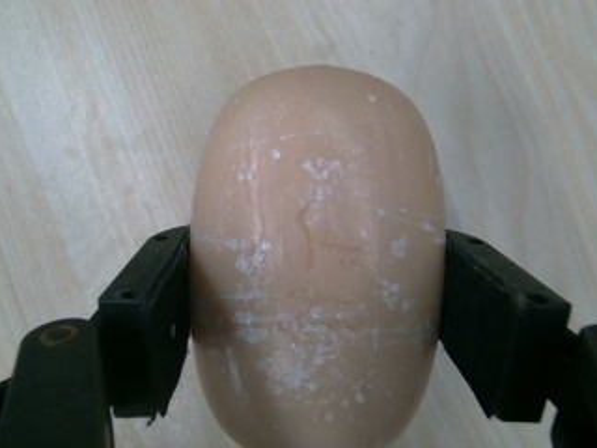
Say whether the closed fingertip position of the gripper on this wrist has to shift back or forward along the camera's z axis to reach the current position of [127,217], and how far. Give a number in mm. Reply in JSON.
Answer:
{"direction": "forward", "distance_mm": 24}

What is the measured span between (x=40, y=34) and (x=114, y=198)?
6.4cm

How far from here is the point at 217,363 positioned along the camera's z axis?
76 millimetres

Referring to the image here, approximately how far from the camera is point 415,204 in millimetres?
73

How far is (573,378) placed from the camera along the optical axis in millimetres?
64

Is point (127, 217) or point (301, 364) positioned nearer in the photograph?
point (301, 364)

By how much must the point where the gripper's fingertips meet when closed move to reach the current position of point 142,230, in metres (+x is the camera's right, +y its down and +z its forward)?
(-0.055, -0.004, 0.024)

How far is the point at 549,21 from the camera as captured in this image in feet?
0.478

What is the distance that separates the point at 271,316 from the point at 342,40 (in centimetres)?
10.9

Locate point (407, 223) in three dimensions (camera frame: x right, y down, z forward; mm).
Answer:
(19, 0, 72)

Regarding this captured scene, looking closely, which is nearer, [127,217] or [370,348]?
[370,348]

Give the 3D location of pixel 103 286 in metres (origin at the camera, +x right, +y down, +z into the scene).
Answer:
(-0.068, 0.022, 0.136)

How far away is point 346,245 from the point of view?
0.225ft

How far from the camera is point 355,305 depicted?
70mm

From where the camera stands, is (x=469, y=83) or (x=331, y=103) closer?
(x=331, y=103)

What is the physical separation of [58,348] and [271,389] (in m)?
0.035

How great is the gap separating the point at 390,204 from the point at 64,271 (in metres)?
0.119

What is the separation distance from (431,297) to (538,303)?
0.057 feet

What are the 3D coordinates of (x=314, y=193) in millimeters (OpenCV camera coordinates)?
(3, -5, 69)

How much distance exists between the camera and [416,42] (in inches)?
5.62

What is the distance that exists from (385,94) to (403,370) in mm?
51

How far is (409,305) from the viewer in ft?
0.240

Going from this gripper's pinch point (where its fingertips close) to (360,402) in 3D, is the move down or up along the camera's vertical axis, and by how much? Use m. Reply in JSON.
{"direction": "down", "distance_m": 0.025}

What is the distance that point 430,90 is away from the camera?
0.143 m

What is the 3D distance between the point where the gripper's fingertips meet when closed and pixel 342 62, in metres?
0.070
